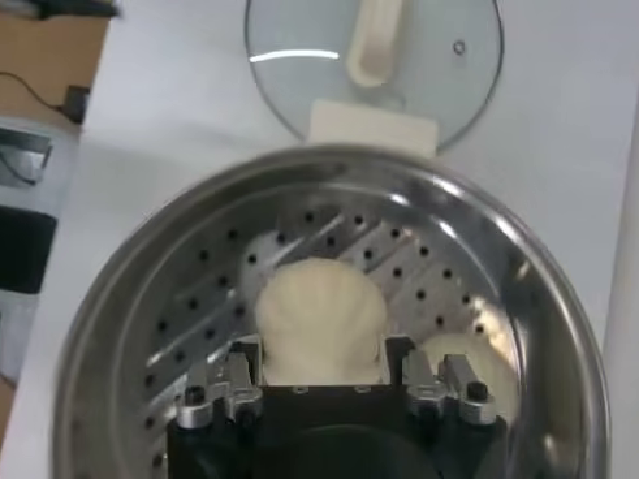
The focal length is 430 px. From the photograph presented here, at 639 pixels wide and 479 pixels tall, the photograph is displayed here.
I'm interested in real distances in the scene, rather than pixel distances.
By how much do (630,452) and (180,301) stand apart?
46.7 cm

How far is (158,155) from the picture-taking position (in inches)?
17.73

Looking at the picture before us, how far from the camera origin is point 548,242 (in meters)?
0.453

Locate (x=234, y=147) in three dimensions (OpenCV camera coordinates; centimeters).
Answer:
(-9.0, -9.7, 45.5)

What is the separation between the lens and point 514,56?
18.44 inches

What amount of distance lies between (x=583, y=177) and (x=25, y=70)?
1320mm

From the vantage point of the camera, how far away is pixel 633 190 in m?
0.465

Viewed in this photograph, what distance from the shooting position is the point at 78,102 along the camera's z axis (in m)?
1.105

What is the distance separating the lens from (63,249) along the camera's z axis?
0.435 meters

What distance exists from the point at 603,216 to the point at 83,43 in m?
1.268

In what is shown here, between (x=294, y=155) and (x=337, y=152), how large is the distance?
0.92 inches

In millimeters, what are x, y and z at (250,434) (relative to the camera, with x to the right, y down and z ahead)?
(-22, 63, 137)

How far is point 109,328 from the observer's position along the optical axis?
0.245 metres

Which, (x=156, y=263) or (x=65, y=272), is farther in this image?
(x=65, y=272)

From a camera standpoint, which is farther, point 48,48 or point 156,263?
point 48,48

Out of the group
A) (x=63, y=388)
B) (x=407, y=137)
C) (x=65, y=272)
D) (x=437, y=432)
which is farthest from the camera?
(x=65, y=272)

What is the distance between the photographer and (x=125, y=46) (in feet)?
1.517

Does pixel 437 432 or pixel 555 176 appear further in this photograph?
pixel 555 176

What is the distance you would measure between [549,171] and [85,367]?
458 mm

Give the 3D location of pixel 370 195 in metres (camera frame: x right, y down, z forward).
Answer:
(0.034, -0.030, 0.299)

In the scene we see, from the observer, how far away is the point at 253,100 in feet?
1.514

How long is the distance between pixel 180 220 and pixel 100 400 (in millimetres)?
123

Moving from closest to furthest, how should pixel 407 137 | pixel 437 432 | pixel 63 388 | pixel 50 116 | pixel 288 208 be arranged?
pixel 437 432 → pixel 63 388 → pixel 407 137 → pixel 288 208 → pixel 50 116
